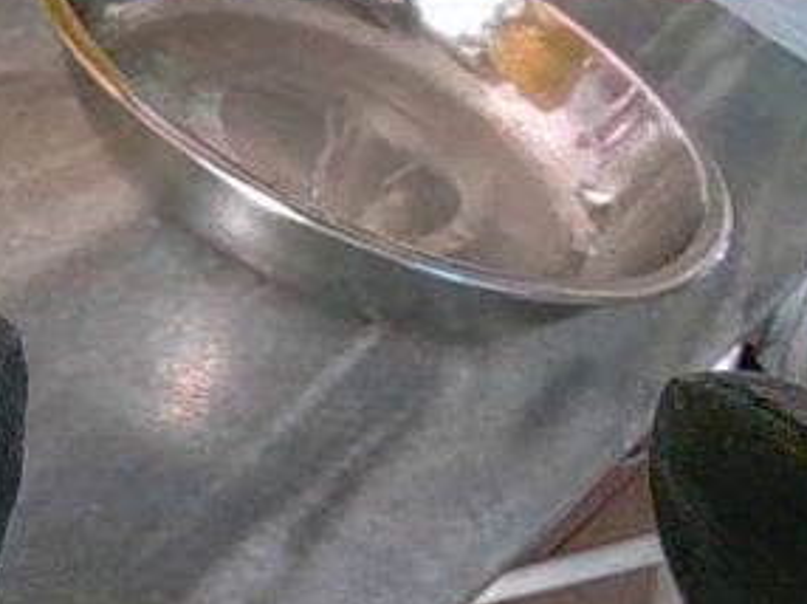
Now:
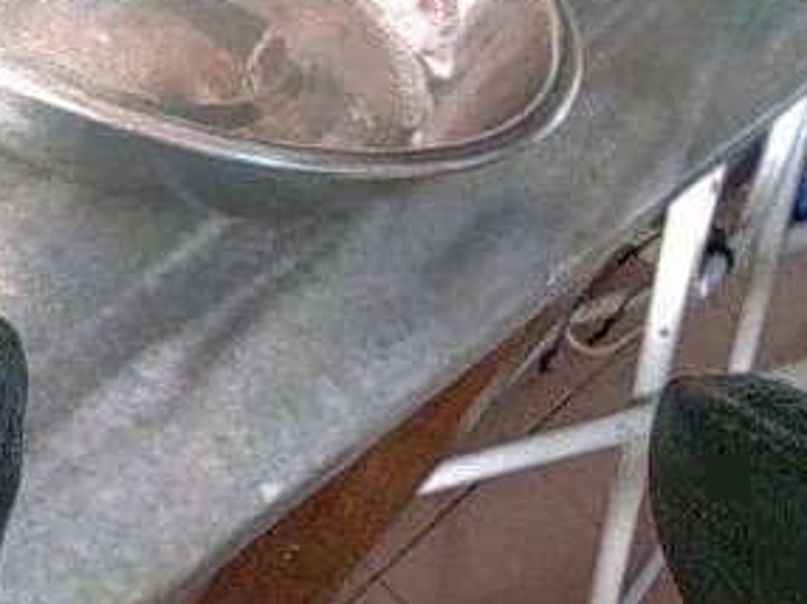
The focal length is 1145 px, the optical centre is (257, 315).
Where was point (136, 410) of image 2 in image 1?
[249, 590]
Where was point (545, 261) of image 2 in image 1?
[620, 422]
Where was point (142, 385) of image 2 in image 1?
[253, 563]
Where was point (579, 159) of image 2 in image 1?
[646, 315]
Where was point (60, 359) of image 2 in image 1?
[173, 540]
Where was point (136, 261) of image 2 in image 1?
[238, 435]
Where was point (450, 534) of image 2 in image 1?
out of view
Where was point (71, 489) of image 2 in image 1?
out of view
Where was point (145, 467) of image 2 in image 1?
out of view
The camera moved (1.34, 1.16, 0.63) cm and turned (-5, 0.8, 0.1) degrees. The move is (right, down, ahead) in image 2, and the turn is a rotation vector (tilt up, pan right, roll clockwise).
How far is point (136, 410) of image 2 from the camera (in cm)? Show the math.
Match in image 1: (249, 590)
Lens distortion: small
With the camera's turn undone = (249, 590) rotated by (5, -0.8, -0.1) degrees = (234, 486)
Parallax in x = 234 - 136 = 98 px
Pixels from centre = 234 - 257 = -23 px
Depth = (focal length * move right - pixels from centre * move ahead) / parallax = (1145 * 1.34 - (-23) * 0.63) / 98 = (1534.3 - (-14.49)) / 98 = 1548.79 / 98 = 15.8 cm
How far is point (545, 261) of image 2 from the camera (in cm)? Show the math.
Match in image 1: (620, 422)
Lens distortion: small
With the camera's turn undone = (620, 422) rotated by (5, -0.8, -0.1) degrees = (601, 321)
Parallax in y = 321 - 261 = 60 px
Pixels from centre = 321 - 315 = 6 px
Depth = (focal length * move down - pixels from centre * move ahead) / parallax = (1145 * 1.16 - 6 * 0.63) / 60 = (1328.2 - 3.78) / 60 = 1324.42 / 60 = 22.1 cm
